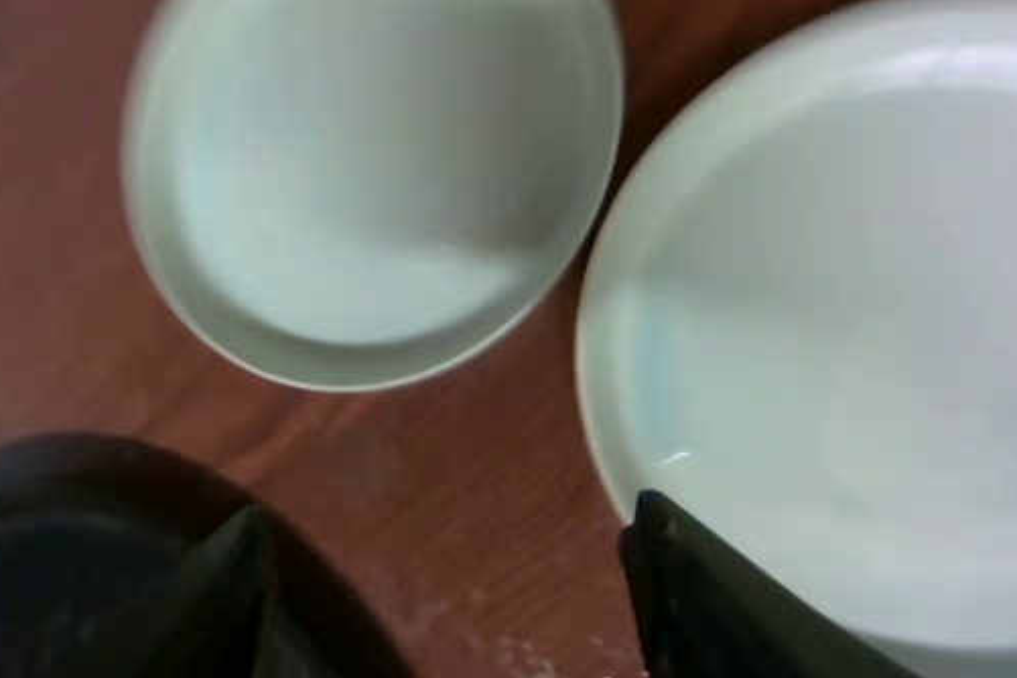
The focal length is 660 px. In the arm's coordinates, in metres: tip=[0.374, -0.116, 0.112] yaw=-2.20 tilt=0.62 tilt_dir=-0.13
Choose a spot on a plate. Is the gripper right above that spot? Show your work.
Plate: at (374, 120)
Where the gripper would land: (561, 457)
Error right in the image ≈ -0.068 m
Error up in the image ≈ 0.122 m
Image right, in the arm's axes = (cos(yaw), sin(yaw)) = (cos(-2.20), sin(-2.20)) = (-0.589, -0.808)
Image up, in the arm's axes = (-sin(yaw), cos(yaw)) = (0.808, -0.589)
Move = error right × image right + error up × image up = -0.068 × (-0.589, -0.808) + 0.122 × (0.808, -0.589) = (0.139, -0.017) m
Goal = tip + move = (0.374, -0.116) + (0.139, -0.017) = (0.513, -0.133) m
Length of the move = √(0.139² + (-0.017)²) = 0.140 m
Lined up (within 0.02 m)? 0.140 ≥ 0.02, so no
